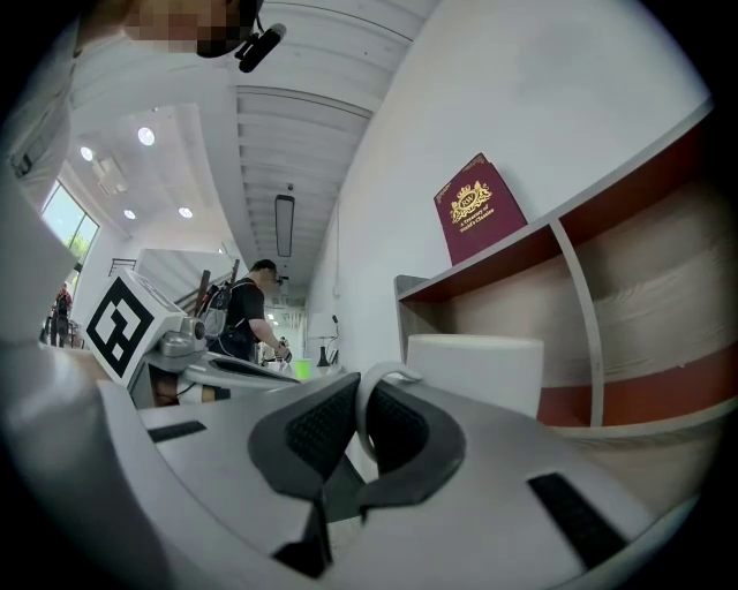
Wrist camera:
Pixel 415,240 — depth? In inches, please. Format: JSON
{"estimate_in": 21.6}
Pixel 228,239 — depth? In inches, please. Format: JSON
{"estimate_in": 143.2}
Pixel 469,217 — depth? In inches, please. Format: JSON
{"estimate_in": 11.4}
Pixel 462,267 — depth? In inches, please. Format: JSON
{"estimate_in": 9.1}
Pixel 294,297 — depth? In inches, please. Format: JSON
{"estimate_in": 198.2}
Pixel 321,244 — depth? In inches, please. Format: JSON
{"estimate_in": 108.5}
